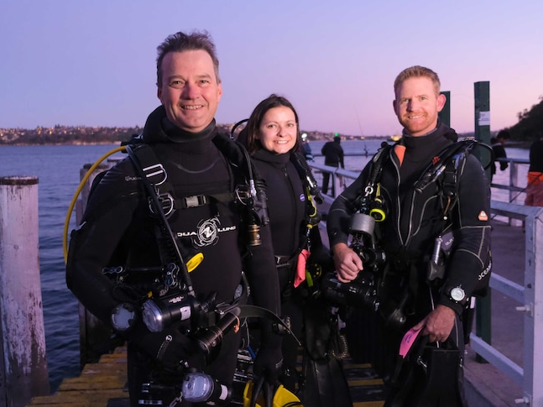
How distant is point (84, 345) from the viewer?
6.83 meters

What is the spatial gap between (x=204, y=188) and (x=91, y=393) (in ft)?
9.49

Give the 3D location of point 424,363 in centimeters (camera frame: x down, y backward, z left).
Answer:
(76, -263, -72)

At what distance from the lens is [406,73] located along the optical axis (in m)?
2.88

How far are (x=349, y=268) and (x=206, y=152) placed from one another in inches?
39.2

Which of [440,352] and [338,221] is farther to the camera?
[338,221]

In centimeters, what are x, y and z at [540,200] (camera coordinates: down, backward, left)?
(-4, -934, -452)

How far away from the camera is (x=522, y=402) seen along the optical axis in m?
3.08

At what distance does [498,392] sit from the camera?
3.67m

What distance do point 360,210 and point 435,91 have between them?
2.40ft

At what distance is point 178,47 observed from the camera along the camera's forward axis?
7.39ft

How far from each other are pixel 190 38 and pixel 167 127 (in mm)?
381

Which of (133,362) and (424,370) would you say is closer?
(133,362)

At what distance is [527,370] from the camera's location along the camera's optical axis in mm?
3040

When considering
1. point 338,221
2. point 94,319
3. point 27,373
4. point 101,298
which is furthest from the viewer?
point 94,319

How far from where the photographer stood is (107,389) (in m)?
4.48

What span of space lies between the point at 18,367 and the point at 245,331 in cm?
350

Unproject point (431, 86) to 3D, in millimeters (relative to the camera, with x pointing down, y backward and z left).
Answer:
(-607, -2855, -827)

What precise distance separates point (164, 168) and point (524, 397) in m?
2.35

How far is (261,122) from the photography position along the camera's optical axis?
3.54 m

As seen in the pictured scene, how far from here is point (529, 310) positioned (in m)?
2.99

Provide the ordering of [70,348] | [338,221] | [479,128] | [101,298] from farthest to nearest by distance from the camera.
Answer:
1. [70,348]
2. [479,128]
3. [338,221]
4. [101,298]

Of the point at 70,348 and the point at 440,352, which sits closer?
the point at 440,352
